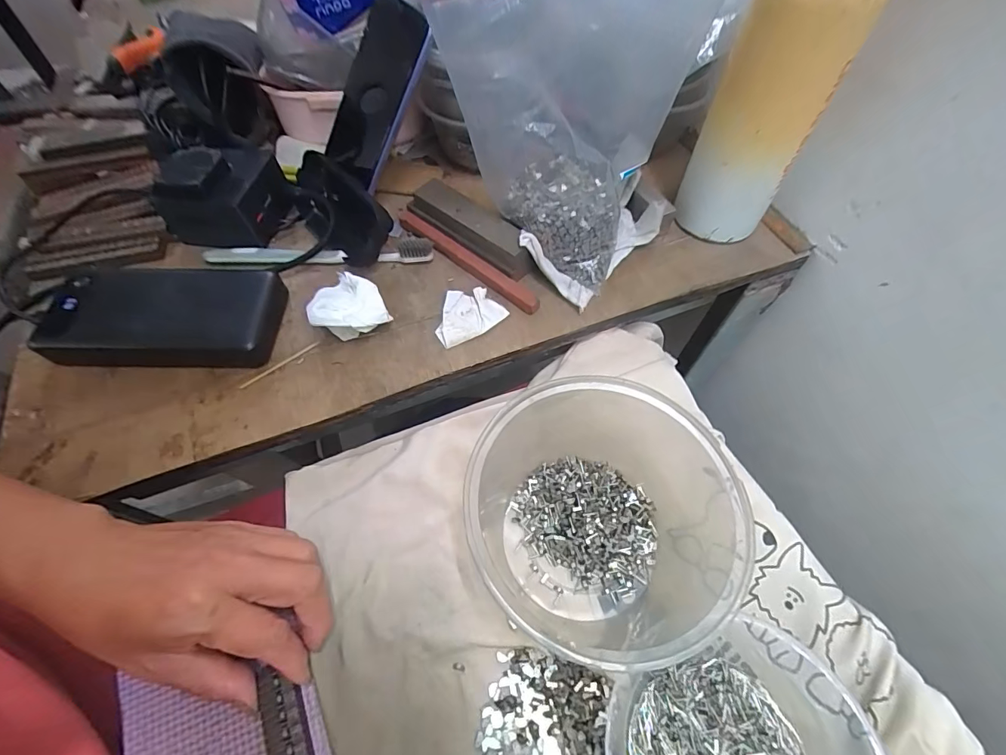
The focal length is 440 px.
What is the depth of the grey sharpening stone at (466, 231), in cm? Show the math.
Endpoints: (417, 188), (532, 264)
Physical size ≈ 11.2 cm
Size in pixels = √((532 − 417)² + (264 − 188)²) = 138 px
Depth = focal length × physical size ÷ size in pixels = 440 × 11.2 ÷ 138 = 35.7 cm
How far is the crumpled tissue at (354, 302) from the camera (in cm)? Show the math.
Endpoints: (309, 323), (378, 287)
Physical size ≈ 5.7 cm
Size in pixels = √((378 − 309)² + (323 − 287)²) = 78 px
Depth = focal length × physical size ÷ size in pixels = 440 × 5.7 ÷ 78 = 32.2 cm
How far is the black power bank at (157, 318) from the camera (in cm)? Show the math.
Endpoints: (39, 320), (282, 320)
Physical size ≈ 17.4 cm
Size in pixels = 282 − 39 = 243 px
Depth = focal length × physical size ÷ size in pixels = 440 × 17.4 ÷ 243 = 31.5 cm
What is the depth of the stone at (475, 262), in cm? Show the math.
Endpoints: (400, 212), (538, 309)
Physical size ≈ 13.6 cm
Size in pixels = √((538 − 400)² + (309 − 212)²) = 169 px
Depth = focal length × physical size ÷ size in pixels = 440 × 13.6 ÷ 169 = 35.4 cm
